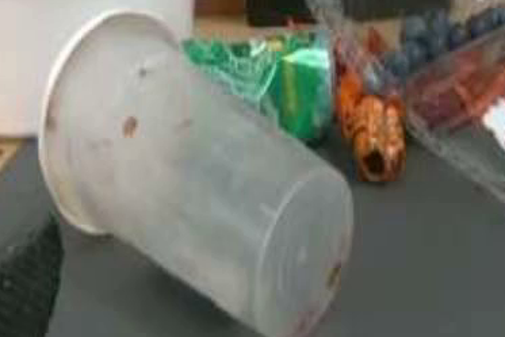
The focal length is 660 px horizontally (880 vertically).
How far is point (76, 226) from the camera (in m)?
0.332
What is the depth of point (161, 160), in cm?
27.2
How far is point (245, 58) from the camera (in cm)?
43.0
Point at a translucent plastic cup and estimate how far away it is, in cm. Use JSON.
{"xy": [156, 160], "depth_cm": 27.4}
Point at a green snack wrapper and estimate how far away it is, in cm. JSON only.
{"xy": [283, 76], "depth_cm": 41.3}
